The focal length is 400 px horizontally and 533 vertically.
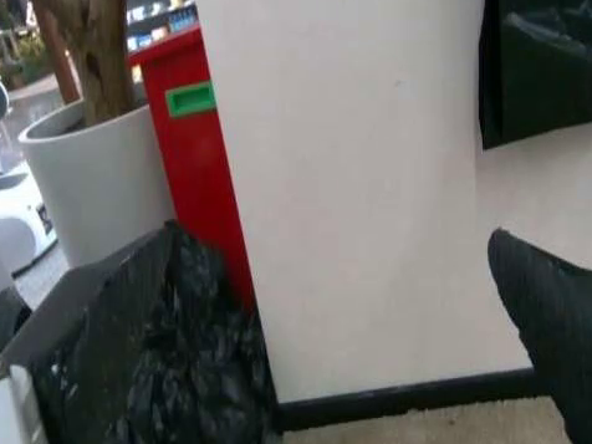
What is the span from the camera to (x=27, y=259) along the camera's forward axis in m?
1.586

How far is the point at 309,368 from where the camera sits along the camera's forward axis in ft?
2.560

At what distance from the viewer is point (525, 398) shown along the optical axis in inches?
30.07

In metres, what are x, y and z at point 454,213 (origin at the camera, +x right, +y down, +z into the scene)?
(0.260, -0.011, 0.658)

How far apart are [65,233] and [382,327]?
71.7 cm

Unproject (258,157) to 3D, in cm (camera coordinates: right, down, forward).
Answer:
(-6.0, -7.7, 64.4)

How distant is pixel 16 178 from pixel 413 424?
5.826 ft

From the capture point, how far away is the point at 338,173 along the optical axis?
64.6cm

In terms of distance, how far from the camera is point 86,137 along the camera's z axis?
0.806m

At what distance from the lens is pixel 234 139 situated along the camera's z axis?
2.088 ft

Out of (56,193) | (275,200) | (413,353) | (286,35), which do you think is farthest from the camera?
(56,193)

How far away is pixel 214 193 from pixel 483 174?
486 millimetres

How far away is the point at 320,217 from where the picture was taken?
0.672 m

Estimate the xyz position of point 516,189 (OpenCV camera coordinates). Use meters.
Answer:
(0.352, -0.039, 0.640)

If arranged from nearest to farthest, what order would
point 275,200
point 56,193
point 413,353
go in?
point 275,200 → point 413,353 → point 56,193

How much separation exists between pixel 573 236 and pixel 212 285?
62.9 centimetres

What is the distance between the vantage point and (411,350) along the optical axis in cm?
75.5

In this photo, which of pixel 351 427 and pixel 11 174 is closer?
pixel 351 427

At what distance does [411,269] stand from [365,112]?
0.740ft

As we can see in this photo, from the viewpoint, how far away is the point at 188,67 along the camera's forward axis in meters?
0.738

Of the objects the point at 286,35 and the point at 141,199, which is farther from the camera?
the point at 141,199

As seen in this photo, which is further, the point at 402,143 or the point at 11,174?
the point at 11,174

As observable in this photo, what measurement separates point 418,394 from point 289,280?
31.7 cm
